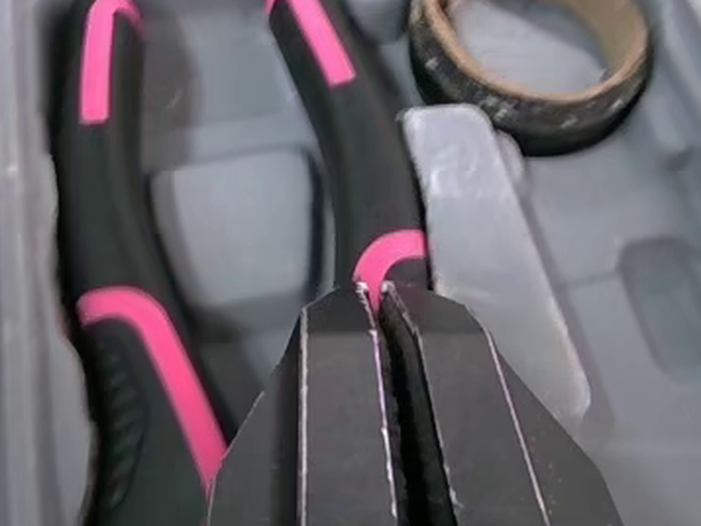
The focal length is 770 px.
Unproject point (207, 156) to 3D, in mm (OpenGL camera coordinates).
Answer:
(-21, 16, -113)

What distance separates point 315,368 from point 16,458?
3.6 centimetres

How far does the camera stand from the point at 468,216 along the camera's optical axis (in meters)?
0.108

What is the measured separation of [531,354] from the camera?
0.328 feet

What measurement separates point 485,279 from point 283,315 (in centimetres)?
2.7

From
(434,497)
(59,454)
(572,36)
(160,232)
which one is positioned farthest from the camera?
(572,36)

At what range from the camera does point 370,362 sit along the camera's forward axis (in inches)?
3.01

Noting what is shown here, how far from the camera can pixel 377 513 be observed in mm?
57

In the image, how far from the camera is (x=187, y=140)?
11.4cm

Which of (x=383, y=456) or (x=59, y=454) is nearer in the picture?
(x=383, y=456)

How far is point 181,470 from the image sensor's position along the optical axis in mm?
90

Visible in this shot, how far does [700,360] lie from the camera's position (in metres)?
0.104

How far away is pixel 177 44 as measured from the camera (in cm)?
12.1

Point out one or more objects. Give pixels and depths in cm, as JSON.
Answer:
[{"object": "tape roll", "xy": [531, 38], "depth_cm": 12.7}]

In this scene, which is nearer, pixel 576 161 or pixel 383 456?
pixel 383 456

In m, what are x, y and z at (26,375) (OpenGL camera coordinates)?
(-0.038, -0.013, -0.088)
